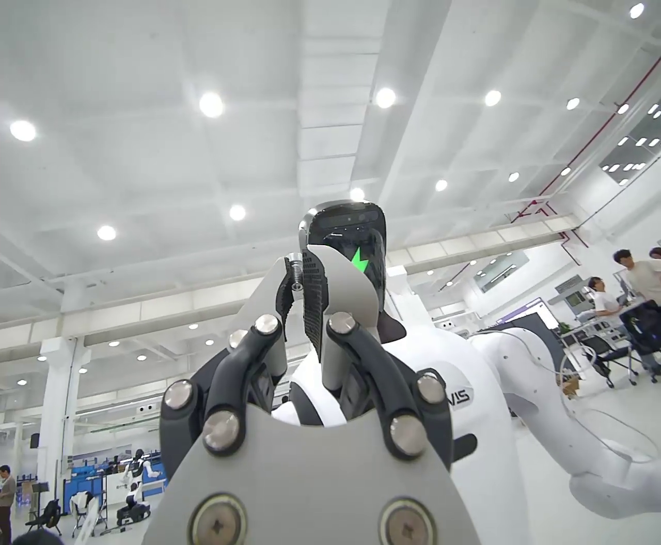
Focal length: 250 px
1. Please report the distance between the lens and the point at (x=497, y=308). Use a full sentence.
From where the picture was taken, the point at (x=497, y=308) is about 5.37 meters away.
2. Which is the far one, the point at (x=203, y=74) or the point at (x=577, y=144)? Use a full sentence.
Between the point at (x=203, y=74) and the point at (x=577, y=144), the one lying at greater depth is the point at (x=577, y=144).
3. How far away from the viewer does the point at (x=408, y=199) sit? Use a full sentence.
The camera's distance to the point at (x=408, y=199) comes out to 4.07 meters.
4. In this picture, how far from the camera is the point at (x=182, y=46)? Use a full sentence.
Seen from the camera, the point at (x=182, y=46) lies at a depth of 2.12 meters.
